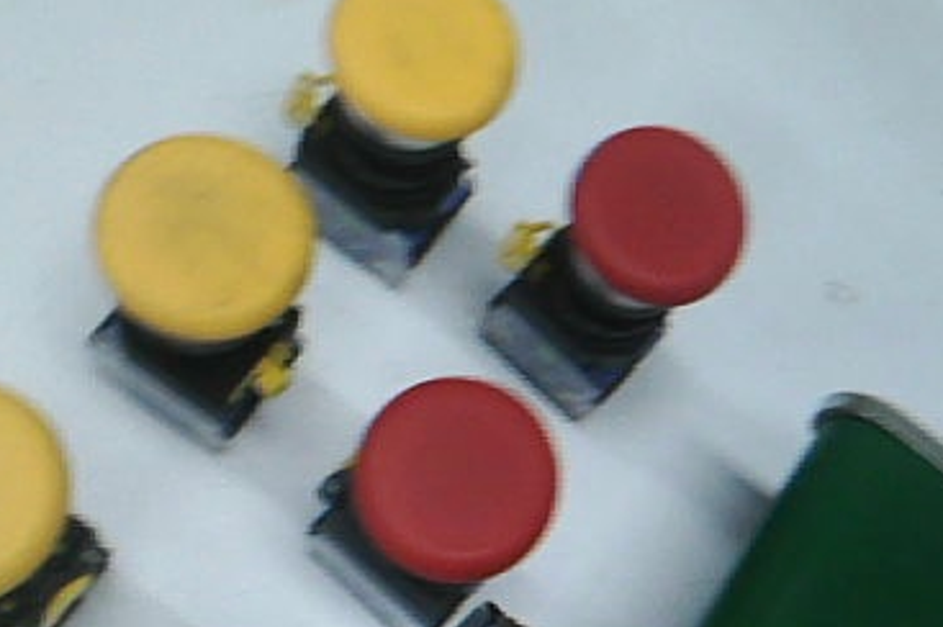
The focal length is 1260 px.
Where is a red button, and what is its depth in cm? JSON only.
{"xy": [456, 463], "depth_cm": 22.7}
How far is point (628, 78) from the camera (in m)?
0.34
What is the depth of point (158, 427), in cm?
28.8
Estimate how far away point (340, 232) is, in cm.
30.0
